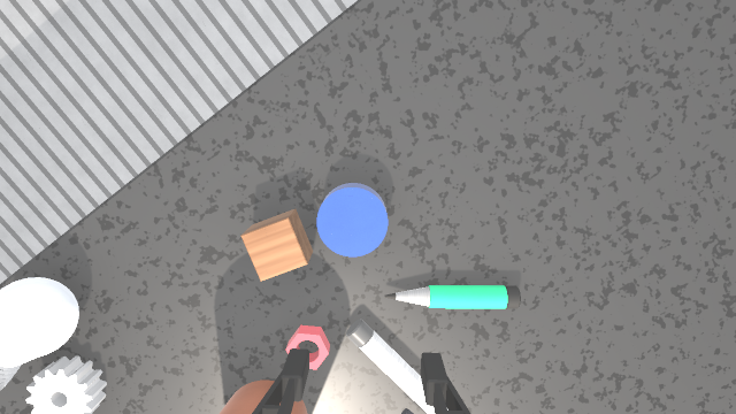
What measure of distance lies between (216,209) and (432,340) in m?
0.177

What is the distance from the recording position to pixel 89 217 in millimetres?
325

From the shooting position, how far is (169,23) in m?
1.076

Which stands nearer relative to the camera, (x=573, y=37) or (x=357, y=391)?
(x=573, y=37)

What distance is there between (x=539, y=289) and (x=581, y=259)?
0.035 m

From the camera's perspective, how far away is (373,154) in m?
0.318

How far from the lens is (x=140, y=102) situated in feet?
3.632

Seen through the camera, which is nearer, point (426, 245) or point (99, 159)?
point (426, 245)

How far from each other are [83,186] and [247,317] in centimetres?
100.8

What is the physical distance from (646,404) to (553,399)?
6.9 cm

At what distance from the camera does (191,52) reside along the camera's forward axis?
1087 mm

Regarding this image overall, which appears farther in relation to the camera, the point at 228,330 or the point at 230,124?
the point at 228,330

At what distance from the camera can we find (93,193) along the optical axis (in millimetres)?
1145

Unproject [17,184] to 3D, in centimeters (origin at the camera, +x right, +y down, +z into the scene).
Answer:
(-83.6, -5.4, 114.0)

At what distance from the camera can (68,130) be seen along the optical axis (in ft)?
3.667

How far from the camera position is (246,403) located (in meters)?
0.312

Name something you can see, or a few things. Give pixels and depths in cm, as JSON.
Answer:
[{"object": "block", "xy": [277, 245], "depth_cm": 29.6}, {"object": "cylinder", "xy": [352, 220], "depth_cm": 30.3}, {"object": "marker", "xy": [462, 297], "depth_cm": 31.9}, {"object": "nut", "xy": [314, 337], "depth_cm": 32.6}, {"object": "gear", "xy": [67, 388], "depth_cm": 32.7}, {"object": "bulb", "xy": [33, 322], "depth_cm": 29.0}]

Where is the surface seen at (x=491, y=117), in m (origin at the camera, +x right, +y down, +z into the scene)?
(0.081, -0.058, 0.314)
